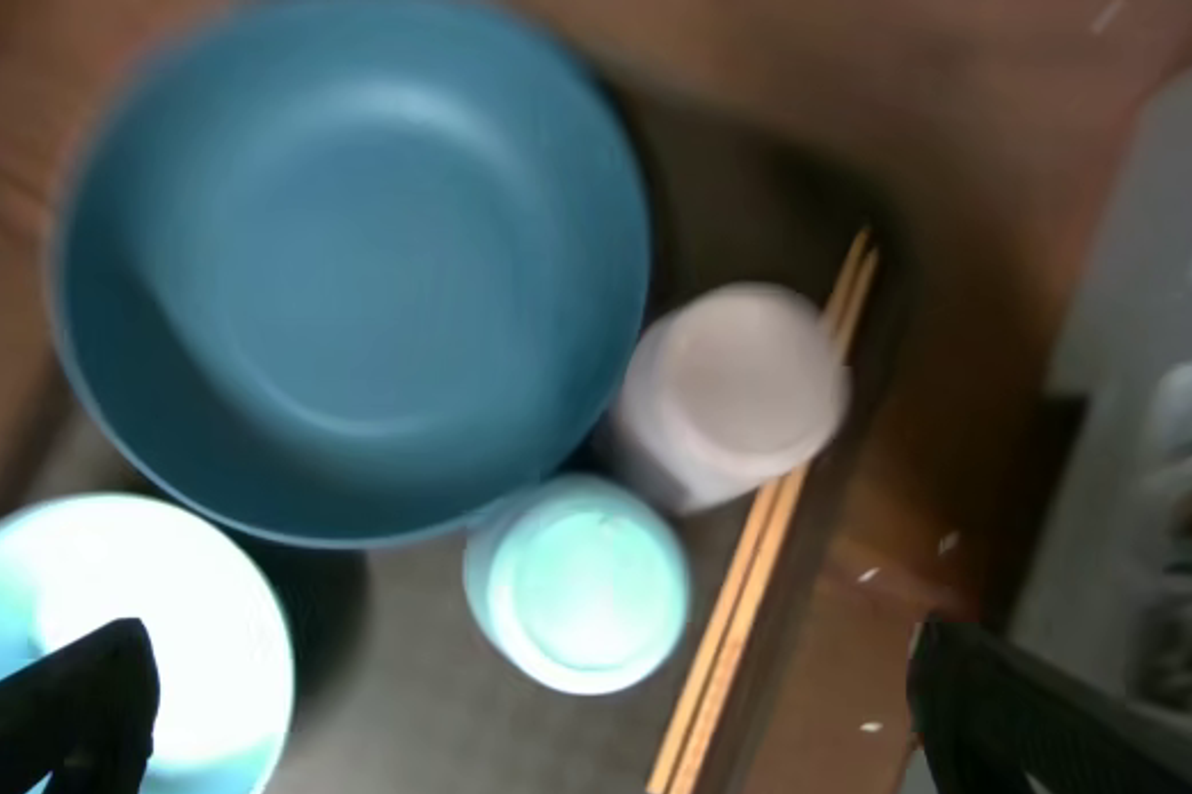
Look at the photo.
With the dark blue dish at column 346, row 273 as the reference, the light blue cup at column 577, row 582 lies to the right in the picture.
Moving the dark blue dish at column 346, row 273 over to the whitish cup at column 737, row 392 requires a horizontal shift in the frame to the right.
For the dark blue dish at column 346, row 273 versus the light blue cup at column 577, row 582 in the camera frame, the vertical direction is up.
